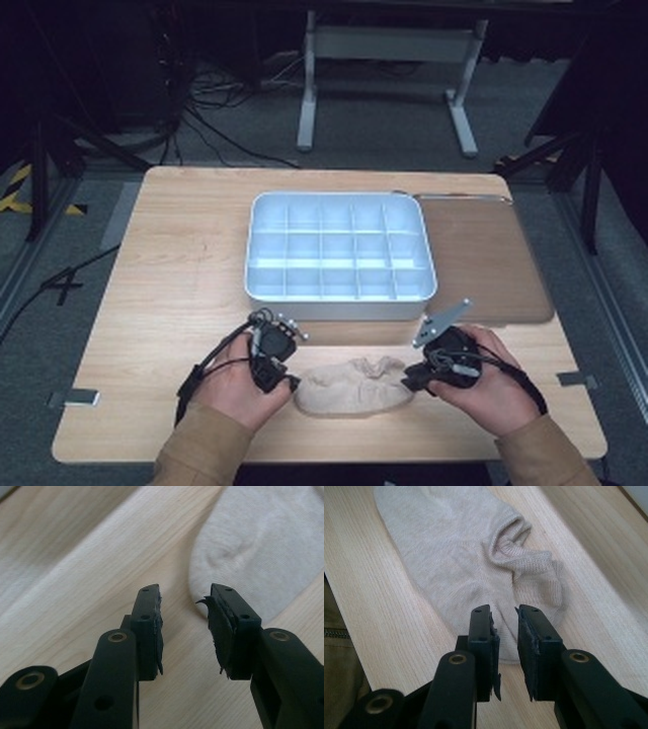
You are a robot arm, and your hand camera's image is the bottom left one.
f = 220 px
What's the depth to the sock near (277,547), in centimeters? about 13.9cm
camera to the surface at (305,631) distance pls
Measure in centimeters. about 13.9cm
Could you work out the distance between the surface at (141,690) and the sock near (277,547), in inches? about 4.9in
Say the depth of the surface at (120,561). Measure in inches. about 5.2in
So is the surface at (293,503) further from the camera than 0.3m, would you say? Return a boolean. false
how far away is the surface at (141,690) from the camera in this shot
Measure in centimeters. about 13.1cm
